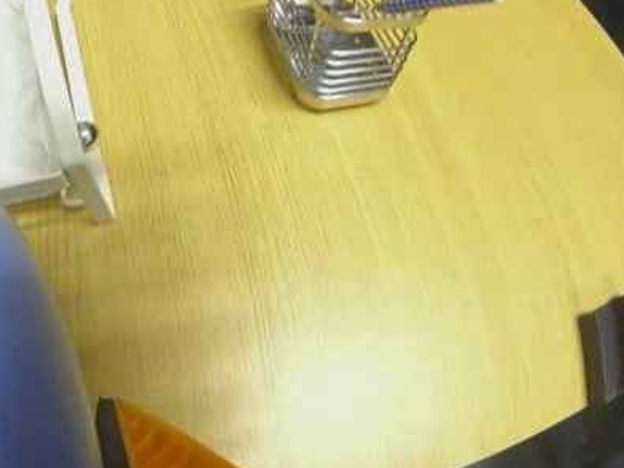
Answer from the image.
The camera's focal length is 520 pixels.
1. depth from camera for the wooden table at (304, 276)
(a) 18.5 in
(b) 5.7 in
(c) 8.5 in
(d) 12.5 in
d
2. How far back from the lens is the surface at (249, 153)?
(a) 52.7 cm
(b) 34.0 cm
b
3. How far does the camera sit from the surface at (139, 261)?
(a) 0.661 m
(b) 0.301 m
b
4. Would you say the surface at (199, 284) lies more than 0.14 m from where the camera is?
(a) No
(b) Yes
b
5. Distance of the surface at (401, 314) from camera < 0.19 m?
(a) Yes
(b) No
b
